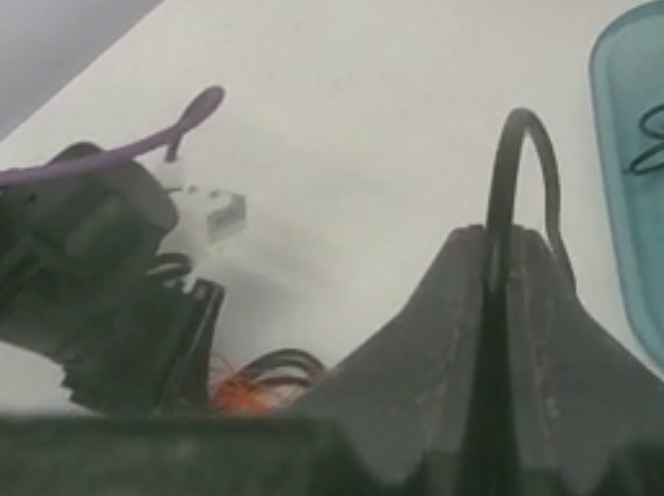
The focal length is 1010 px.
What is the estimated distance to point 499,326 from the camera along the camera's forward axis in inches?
4.11

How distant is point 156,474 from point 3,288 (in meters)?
0.548

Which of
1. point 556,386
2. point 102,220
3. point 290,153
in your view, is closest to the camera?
point 556,386

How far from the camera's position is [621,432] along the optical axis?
7.6 cm

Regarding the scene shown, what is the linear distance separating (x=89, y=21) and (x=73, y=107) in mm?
146

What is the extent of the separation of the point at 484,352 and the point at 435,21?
2.994 ft

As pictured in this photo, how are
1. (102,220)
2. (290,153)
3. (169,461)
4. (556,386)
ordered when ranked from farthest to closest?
(290,153) > (102,220) > (556,386) > (169,461)

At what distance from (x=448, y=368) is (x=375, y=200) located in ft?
2.482

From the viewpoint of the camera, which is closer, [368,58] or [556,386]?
[556,386]

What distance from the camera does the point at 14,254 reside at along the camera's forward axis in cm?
55.5

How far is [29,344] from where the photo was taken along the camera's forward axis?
59.9 centimetres

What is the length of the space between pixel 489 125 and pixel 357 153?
0.118 meters

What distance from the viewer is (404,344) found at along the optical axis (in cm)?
9.9

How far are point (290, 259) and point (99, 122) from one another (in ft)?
0.946

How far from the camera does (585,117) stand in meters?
0.841

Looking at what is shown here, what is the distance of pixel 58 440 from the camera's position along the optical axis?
0.119 ft

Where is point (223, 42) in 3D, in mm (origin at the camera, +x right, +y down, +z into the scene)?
(-108, -210, 1039)

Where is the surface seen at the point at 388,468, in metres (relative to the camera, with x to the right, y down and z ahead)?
(0.002, 0.009, 0.043)

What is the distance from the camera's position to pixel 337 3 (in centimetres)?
103.4

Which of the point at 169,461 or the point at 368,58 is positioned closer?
the point at 169,461

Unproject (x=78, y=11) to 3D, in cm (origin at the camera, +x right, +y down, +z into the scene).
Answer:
(-26.7, -25.5, 111.3)

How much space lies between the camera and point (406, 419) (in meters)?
0.081
